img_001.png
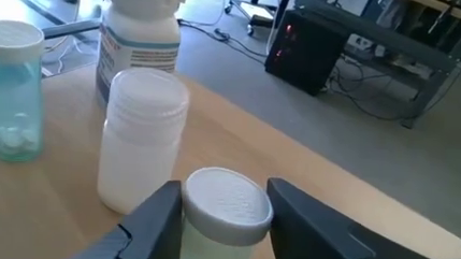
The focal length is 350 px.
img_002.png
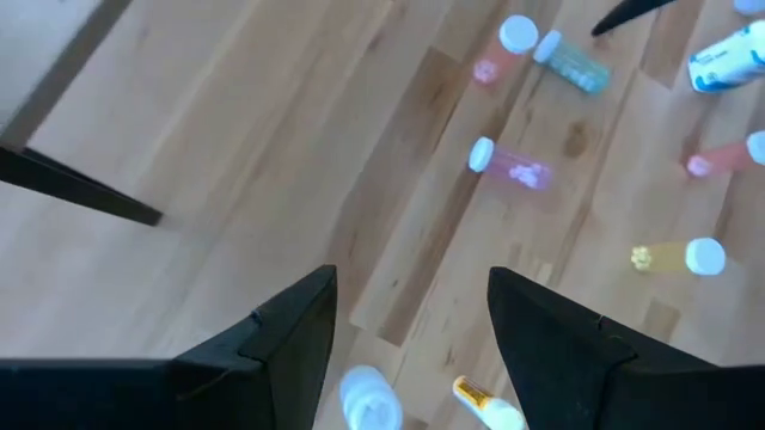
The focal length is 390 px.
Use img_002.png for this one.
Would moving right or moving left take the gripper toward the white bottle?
right
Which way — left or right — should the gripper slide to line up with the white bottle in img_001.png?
left
